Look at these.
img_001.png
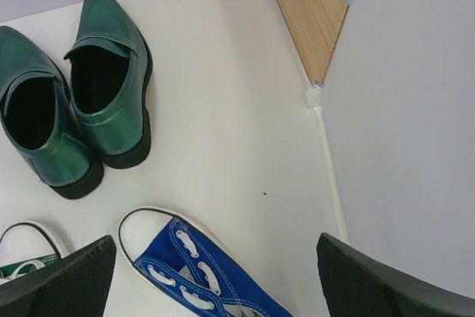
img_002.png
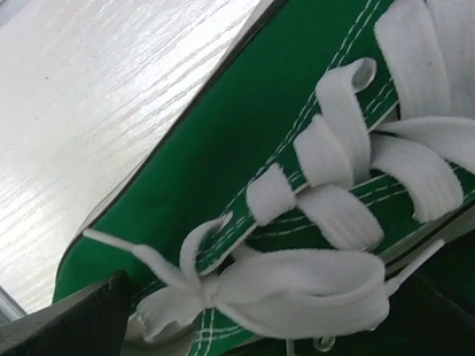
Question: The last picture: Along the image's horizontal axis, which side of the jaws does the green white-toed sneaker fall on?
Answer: Right

